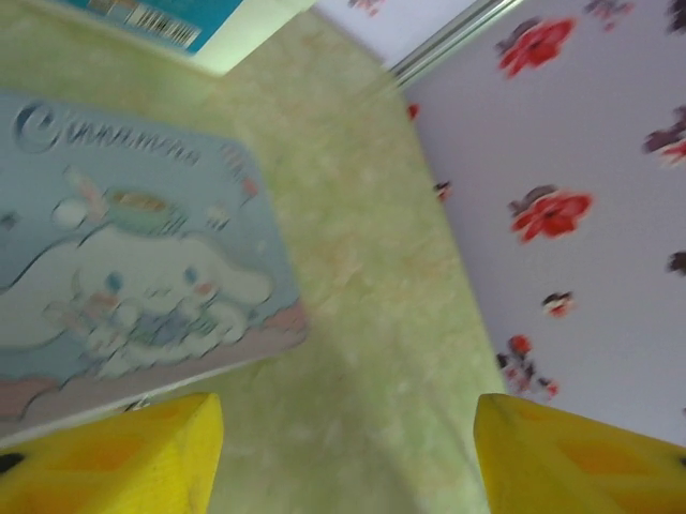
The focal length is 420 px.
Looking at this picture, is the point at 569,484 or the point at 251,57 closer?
the point at 569,484

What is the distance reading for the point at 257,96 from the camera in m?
0.419

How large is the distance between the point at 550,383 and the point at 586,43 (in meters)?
0.516

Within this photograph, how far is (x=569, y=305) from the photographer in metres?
0.621

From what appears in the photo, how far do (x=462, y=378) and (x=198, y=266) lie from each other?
406mm

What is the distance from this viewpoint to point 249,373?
0.943 feet

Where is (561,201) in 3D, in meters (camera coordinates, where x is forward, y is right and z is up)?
(0.637, 0.332, 0.084)

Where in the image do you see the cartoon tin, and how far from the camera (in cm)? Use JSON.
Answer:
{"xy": [130, 269], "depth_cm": 17.3}

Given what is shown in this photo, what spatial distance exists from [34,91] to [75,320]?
0.592 feet

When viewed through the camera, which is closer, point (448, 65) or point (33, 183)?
point (33, 183)

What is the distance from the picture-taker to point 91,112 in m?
0.186

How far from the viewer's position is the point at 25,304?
140 mm

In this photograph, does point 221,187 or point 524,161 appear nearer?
point 221,187

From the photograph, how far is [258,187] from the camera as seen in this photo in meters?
0.251

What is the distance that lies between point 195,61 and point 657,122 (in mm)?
595

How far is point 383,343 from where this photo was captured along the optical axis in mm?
418

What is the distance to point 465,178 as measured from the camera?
0.733m

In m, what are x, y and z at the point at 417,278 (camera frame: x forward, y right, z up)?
(0.527, 0.093, -0.028)
